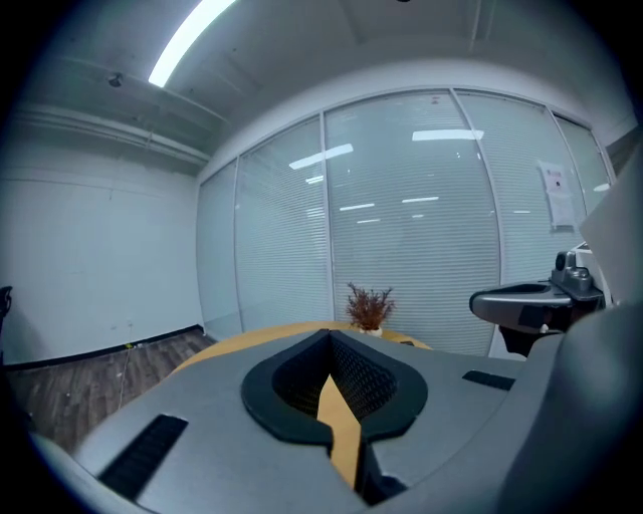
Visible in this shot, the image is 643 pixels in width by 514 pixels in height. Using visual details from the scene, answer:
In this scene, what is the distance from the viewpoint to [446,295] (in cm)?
70.8

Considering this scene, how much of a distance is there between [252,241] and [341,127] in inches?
47.39

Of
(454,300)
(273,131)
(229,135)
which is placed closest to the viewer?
(454,300)

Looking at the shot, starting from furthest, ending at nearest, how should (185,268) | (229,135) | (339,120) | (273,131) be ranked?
(185,268), (229,135), (273,131), (339,120)

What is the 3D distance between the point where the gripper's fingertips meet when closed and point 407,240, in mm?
846

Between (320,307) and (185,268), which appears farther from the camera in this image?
(185,268)

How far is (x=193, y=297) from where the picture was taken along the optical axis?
70.56 inches

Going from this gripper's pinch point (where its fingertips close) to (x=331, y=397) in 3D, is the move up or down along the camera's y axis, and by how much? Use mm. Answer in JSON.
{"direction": "down", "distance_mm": 331}

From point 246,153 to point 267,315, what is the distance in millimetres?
1707

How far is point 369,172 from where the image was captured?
0.879 meters

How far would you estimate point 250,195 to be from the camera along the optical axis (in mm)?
1321

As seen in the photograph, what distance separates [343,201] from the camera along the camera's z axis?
957mm

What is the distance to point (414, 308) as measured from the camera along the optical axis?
2.581 feet

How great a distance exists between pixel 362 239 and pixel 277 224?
0.684 m

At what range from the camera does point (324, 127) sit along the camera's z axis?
98.8 centimetres

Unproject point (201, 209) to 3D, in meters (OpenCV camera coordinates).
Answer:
(-1.772, -0.679, 1.783)

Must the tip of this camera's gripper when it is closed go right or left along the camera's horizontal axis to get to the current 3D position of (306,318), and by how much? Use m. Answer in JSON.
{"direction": "left", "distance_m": 0.140}

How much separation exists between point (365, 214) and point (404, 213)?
9.17 inches

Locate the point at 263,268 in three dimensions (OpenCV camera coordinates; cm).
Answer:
(-52.6, 10.6, 125.5)

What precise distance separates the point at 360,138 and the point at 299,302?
1.277 metres

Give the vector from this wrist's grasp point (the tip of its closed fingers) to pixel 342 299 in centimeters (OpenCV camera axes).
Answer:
(10.6, 23.2, 86.0)

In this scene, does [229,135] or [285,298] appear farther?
[229,135]

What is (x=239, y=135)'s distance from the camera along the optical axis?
142.5 cm

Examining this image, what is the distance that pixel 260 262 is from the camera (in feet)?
4.162

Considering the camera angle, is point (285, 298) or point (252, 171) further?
point (252, 171)

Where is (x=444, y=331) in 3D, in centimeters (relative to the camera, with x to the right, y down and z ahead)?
(70.6, 44.6, 70.3)

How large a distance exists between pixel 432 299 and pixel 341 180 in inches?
36.97
